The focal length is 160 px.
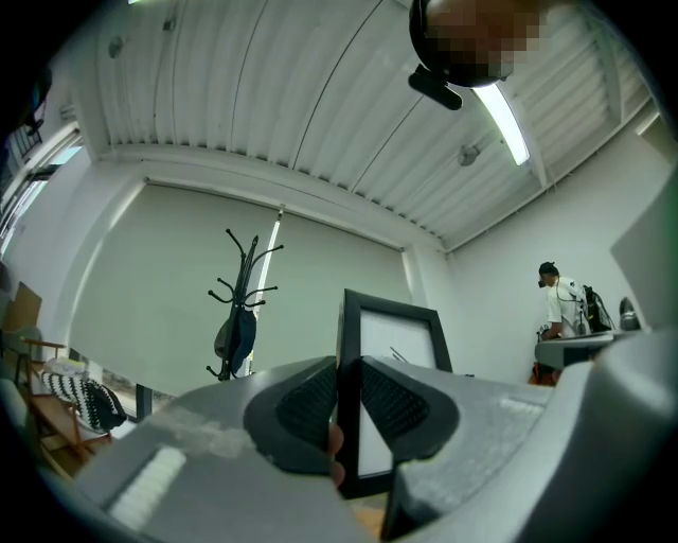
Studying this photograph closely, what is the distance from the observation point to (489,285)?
74.36 inches

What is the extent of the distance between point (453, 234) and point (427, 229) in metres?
0.537

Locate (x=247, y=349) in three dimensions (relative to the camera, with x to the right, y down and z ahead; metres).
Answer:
(-0.394, 0.305, 0.565)

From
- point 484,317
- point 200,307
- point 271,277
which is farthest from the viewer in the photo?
point 484,317

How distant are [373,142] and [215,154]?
5.404 feet

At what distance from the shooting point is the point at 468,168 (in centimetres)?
137.5

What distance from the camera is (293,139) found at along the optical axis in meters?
1.247

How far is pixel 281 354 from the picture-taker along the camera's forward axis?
1.069 m

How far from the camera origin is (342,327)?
121mm

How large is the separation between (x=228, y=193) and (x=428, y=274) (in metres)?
2.616

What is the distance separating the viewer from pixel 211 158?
114.8 cm

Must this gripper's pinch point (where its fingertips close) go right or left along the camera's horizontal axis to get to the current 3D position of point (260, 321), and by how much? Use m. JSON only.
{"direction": "left", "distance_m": 0.637}

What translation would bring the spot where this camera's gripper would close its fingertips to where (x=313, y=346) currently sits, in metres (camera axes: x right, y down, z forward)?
(-0.252, 0.513, 1.094)

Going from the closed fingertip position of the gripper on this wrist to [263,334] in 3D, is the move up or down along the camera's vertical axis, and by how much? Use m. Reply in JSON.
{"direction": "down", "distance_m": 0.386}

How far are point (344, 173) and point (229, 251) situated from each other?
142.8cm

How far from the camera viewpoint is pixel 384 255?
6.865ft

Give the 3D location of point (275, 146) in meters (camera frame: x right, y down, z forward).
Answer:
(-0.684, -1.300, 1.294)

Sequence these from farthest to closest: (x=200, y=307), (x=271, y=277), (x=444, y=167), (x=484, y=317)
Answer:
(x=484, y=317) > (x=444, y=167) > (x=271, y=277) > (x=200, y=307)

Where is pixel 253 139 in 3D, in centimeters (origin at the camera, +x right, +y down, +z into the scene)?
(-89.8, -135.8, 118.9)

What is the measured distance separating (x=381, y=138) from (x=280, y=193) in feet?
3.827

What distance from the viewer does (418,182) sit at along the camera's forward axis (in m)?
1.663

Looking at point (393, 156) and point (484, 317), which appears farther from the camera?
point (484, 317)

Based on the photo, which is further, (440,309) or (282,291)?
(440,309)

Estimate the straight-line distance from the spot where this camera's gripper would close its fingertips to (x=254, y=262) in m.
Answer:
0.824

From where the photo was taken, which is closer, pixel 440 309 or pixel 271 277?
pixel 271 277

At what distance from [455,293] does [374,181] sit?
2.048m

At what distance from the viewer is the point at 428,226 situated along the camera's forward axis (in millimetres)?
2324
